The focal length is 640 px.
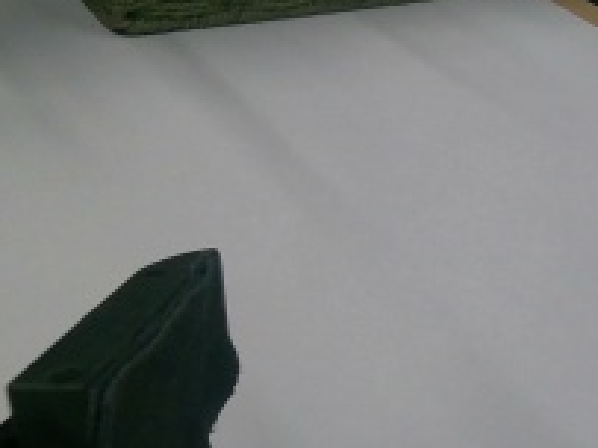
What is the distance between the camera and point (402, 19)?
1.330ft

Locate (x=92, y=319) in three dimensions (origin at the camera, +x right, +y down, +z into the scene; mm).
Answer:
(-24, 11, 81)

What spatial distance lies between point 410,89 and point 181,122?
12.0cm

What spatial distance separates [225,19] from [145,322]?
31.2 centimetres

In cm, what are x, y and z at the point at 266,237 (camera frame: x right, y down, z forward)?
(-1.1, 0.5, 24.2)

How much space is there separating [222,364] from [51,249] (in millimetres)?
154

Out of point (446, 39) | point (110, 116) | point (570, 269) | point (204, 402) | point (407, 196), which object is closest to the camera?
point (204, 402)

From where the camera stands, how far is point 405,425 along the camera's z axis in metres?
0.183

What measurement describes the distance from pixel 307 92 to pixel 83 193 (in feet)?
0.397

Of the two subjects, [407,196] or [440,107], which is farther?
[440,107]

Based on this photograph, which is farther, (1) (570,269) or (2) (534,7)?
(2) (534,7)

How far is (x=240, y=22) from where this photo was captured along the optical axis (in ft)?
1.222

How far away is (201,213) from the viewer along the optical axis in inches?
9.85

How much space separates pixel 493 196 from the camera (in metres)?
0.272

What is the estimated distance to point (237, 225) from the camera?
24.6 centimetres

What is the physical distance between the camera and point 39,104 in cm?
29.5

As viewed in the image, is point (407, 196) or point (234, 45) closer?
point (407, 196)

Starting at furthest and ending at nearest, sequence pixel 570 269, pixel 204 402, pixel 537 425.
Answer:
1. pixel 570 269
2. pixel 537 425
3. pixel 204 402

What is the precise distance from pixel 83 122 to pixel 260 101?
0.251 feet

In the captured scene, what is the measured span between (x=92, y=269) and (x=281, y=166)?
3.44 inches

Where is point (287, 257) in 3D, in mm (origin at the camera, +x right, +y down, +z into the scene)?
(-3, 12, 235)

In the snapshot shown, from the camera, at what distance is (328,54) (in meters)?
0.358

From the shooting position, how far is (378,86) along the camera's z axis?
33.6 centimetres
